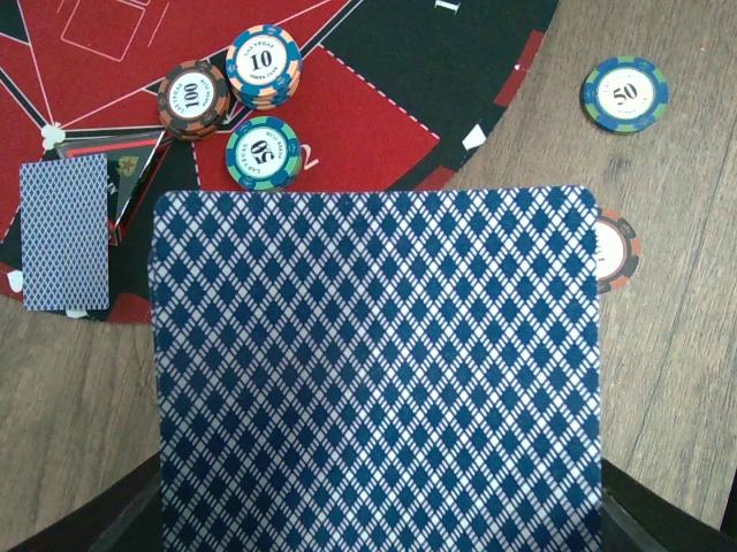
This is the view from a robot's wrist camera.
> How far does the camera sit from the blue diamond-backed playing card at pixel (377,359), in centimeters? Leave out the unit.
6.2
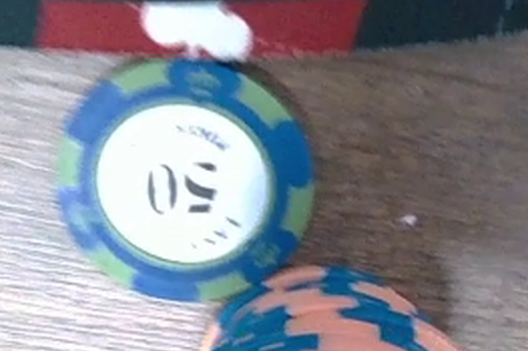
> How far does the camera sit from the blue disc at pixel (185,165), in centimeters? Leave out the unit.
12.0
